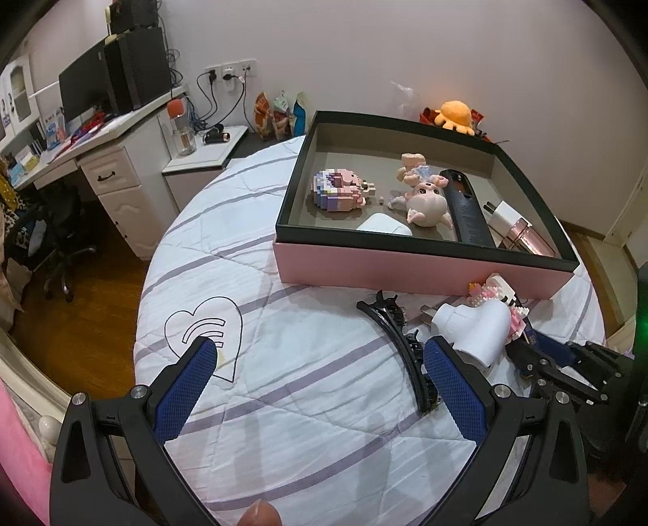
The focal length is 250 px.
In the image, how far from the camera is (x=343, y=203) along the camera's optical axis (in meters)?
0.23

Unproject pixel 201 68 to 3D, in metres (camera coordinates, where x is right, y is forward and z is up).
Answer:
(-0.556, 0.806, 0.936)

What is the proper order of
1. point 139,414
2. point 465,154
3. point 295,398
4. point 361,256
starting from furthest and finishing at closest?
point 465,154, point 361,256, point 295,398, point 139,414

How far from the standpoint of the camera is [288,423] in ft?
0.43

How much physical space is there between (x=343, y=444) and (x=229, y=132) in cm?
123.9

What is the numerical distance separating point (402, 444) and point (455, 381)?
8.1cm

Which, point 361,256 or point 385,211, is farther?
point 385,211

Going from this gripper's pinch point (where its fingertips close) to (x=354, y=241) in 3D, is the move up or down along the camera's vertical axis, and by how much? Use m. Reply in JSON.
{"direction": "up", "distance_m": 0.050}

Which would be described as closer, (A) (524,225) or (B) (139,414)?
(B) (139,414)

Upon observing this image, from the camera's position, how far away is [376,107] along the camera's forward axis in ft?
3.17

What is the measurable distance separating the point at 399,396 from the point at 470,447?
69mm

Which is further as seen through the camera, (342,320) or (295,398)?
(342,320)

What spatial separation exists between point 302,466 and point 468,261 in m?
0.17

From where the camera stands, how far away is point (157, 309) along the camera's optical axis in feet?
0.57

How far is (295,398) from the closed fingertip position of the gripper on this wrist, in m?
0.05

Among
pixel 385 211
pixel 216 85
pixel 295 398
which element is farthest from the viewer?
pixel 216 85

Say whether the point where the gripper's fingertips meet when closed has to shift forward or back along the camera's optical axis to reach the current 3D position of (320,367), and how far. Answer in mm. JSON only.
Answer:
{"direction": "forward", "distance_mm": 23}

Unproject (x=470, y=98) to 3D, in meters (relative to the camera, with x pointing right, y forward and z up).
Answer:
(0.735, 0.836, 0.811)

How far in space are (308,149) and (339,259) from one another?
0.14 m

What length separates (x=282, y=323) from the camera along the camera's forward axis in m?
0.17

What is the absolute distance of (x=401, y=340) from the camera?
0.517ft

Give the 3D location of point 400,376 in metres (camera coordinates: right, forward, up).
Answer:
(0.055, 0.149, -0.074)

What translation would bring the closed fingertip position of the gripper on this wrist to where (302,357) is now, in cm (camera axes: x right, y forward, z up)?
(-1.0, 2.7, -2.6)

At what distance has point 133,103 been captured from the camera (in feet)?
2.04

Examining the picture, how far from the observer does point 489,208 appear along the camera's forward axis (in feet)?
0.78

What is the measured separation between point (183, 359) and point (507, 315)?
0.602 feet

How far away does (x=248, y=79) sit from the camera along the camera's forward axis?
0.87 metres
